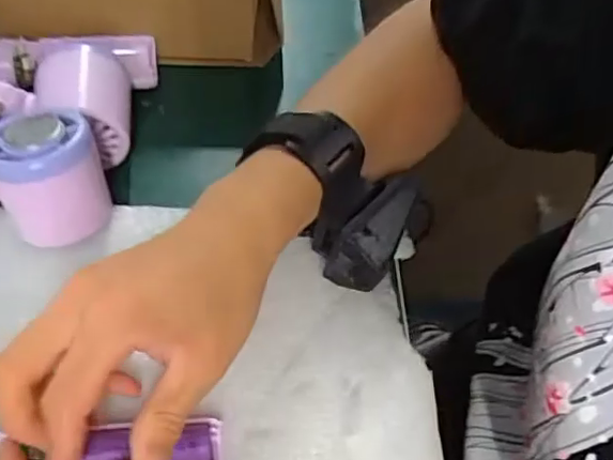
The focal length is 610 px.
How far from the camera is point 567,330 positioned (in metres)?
0.280

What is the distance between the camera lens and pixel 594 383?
0.882ft

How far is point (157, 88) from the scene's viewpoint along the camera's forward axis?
407 mm

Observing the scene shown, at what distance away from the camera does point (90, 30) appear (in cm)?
40.2

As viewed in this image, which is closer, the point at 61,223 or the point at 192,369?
the point at 192,369

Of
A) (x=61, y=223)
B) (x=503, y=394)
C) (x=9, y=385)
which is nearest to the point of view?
(x=9, y=385)

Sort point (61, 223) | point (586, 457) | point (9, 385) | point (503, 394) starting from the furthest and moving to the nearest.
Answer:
1. point (503, 394)
2. point (61, 223)
3. point (586, 457)
4. point (9, 385)

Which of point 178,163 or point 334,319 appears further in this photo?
point 178,163

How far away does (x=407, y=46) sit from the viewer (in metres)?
0.383

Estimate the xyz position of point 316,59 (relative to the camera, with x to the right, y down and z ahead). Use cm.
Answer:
(0.5, -12.0, 45.3)

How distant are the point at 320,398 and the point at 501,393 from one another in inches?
5.69

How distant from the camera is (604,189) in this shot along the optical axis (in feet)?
0.872

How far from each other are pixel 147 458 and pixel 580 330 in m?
0.192

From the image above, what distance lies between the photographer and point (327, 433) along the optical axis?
0.283 meters

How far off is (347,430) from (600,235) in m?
0.138

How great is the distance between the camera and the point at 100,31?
403 millimetres

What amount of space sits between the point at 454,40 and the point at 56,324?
25.0cm

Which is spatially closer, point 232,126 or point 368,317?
point 368,317

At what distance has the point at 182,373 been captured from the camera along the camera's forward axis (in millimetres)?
235

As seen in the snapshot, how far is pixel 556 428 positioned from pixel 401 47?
229 mm

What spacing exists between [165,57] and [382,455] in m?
0.301

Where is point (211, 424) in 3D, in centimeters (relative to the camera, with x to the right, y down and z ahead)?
(-4.4, 9.0, 27.0)

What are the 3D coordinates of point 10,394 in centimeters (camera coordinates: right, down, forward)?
(-11.4, 6.3, 21.7)
